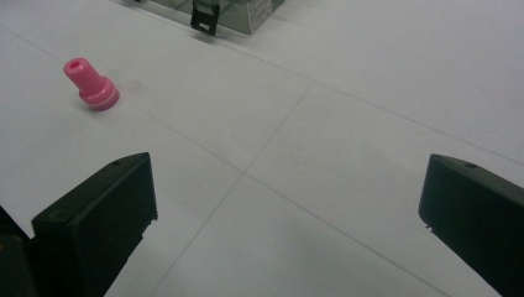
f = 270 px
More than 39 mm wide: is that true of the pink peg at (x=89, y=83)?
Nope.
How far is the pink peg at (x=89, y=83) from where the picture was taken (millimetres)?
That's 198 mm.
